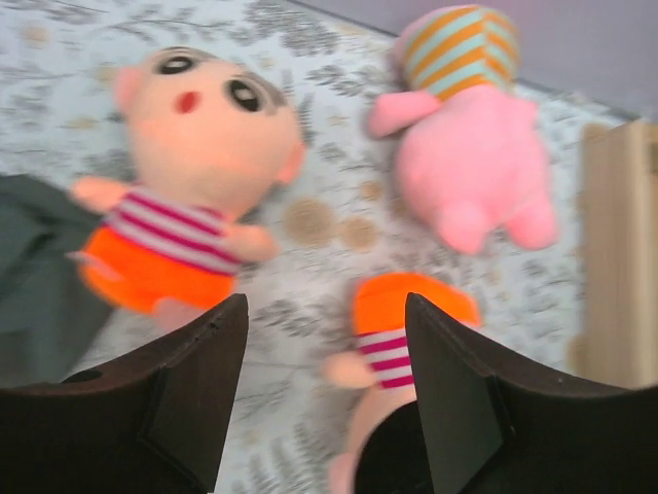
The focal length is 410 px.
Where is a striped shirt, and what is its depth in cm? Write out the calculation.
Location: (186, 234)
Endpoints: (115, 207), (223, 246)
Span in the image = √((223 - 115)² + (246 - 207)²) = 115 px
Physical span ≈ 6.6 cm
Depth = focal length · physical span / span in the image = 410 · 6.6 / 115 = 23.5 cm
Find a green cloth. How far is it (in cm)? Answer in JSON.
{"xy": [51, 318], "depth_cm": 26.4}
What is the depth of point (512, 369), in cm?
7.9
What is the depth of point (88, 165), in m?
0.294
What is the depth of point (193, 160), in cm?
22.0
